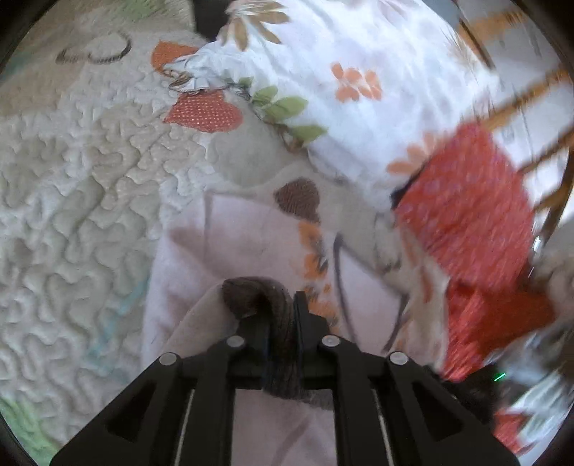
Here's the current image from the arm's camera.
more distant of the spot at pixel 403,308 / the spot at pixel 109,216 - the spot at pixel 403,308
deeper of the spot at pixel 423,381 and the spot at pixel 140,231 - the spot at pixel 140,231
the spot at pixel 184,119 distance from lens - 187 mm
real distance the spot at pixel 318,221 to the spot at pixel 126,314 - 225 mm
measured depth of the spot at pixel 318,221 - 267 mm
